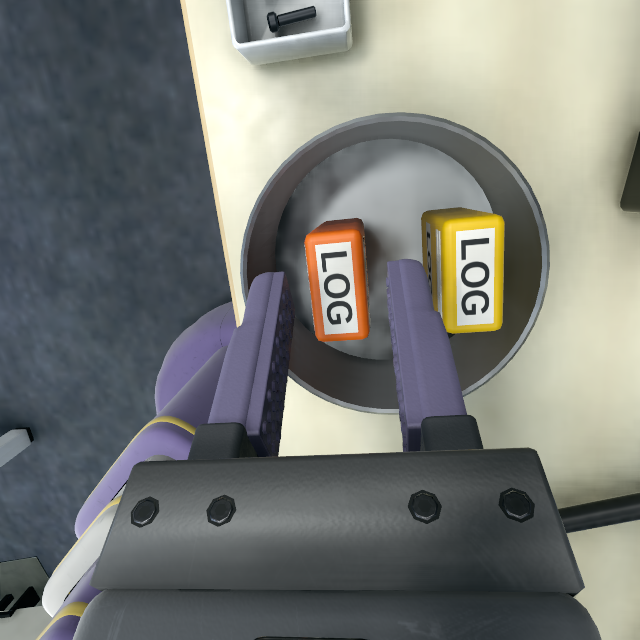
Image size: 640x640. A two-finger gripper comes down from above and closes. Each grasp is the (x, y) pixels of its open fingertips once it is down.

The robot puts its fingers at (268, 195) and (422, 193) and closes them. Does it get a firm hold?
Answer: No

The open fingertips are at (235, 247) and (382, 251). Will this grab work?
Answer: No

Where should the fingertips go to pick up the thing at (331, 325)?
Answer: [[291, 275], [395, 270]]

